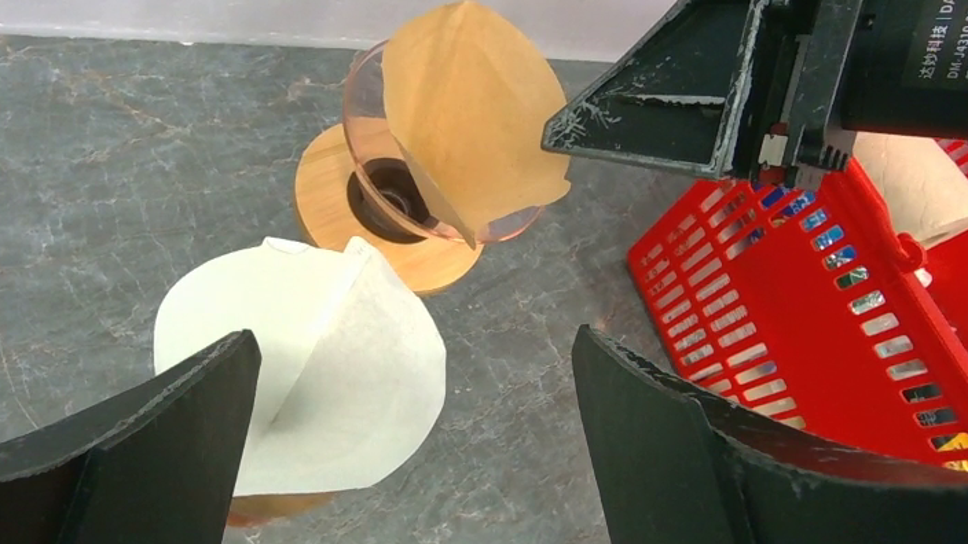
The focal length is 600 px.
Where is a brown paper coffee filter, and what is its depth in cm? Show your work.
Position in the image: (472, 84)
Edges: (428, 13), (525, 208)
Span in the image = √((525 - 428)² + (208 - 13)²) = 218 px
Actual span ≈ 10.4 cm
Distance from the camera = focal length · actual span / span in the image = 600 · 10.4 / 218 = 28.6 cm
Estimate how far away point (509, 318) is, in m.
0.525
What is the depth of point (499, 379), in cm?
49.4
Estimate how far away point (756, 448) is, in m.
0.075
